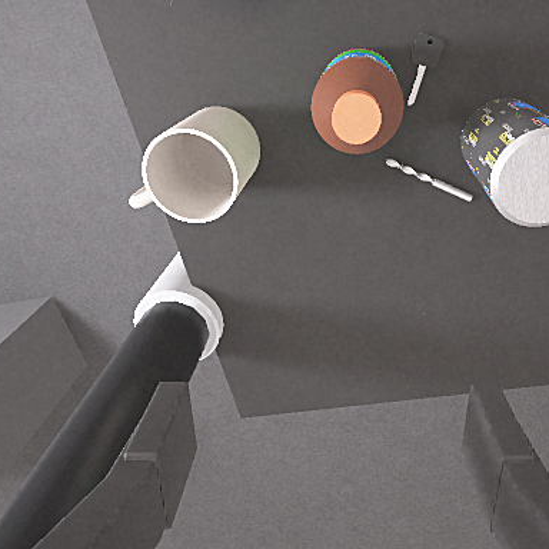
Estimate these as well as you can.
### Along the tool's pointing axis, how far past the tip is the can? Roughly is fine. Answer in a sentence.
The axial distance from the jaws to the can is 9 in.

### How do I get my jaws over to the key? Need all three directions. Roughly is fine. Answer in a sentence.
Reaching the key means the fingers travel 3 in right, 3 in up and 14 in forward.

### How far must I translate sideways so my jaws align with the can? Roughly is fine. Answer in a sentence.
The horizontal offset in the image from the tool tip to the can is 5 in right.

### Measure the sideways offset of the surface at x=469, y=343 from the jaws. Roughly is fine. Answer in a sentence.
With respect to the gripper tips, the lateral displacement of the surface at x=469, y=343 is 6 in right.

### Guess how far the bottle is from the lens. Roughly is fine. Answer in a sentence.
As far as I can tell, the bottle is 12 in from the camera.

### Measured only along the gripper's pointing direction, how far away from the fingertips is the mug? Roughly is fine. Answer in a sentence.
Along the gripper's pointing direction, the mug lies ahead of the fingertips by 14 in.

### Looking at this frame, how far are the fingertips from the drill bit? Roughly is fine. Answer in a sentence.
The distance separating the drill bit from the fingertips is 14 in.

